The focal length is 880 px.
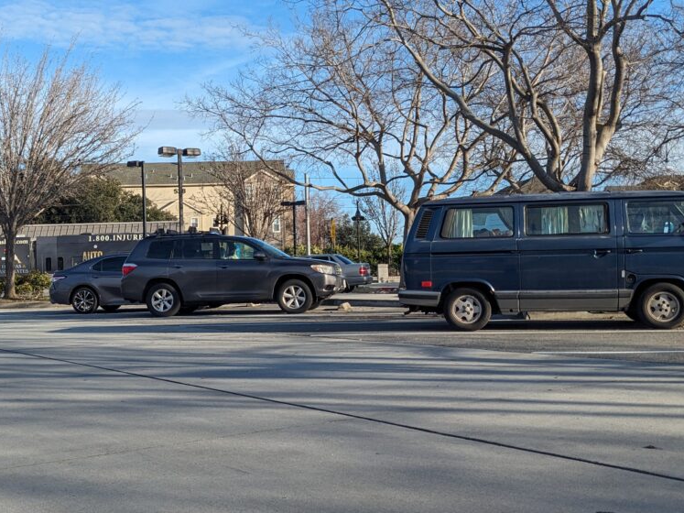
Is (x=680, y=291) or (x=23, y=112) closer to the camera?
(x=680, y=291)

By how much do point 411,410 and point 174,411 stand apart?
6.96ft

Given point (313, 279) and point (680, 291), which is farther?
point (313, 279)

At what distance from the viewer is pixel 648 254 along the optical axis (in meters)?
13.6

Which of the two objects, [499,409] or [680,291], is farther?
[680,291]

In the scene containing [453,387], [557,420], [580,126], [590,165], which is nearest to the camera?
[557,420]

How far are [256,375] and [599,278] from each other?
246 inches

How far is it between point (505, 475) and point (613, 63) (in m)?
20.6

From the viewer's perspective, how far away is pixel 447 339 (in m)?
13.4

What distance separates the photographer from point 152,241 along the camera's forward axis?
1914 centimetres

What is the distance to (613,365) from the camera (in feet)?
34.2

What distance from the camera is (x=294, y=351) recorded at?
40.4 ft

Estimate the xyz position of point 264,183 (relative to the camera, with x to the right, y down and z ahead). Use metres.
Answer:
(-4.04, -3.77, 45.26)

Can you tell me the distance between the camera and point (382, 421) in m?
7.29

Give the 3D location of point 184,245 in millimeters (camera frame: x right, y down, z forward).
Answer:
(-3450, -231, 19018)

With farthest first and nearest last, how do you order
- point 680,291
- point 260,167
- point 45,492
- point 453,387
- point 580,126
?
1. point 260,167
2. point 580,126
3. point 680,291
4. point 453,387
5. point 45,492

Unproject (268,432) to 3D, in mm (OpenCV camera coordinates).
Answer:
(-581, 1395, 6917)

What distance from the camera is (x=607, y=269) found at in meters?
13.8

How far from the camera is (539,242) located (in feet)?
45.5

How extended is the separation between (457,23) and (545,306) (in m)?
10.6

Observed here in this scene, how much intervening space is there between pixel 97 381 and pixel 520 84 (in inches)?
699

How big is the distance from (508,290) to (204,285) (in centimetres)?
740

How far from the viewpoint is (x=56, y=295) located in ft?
71.6
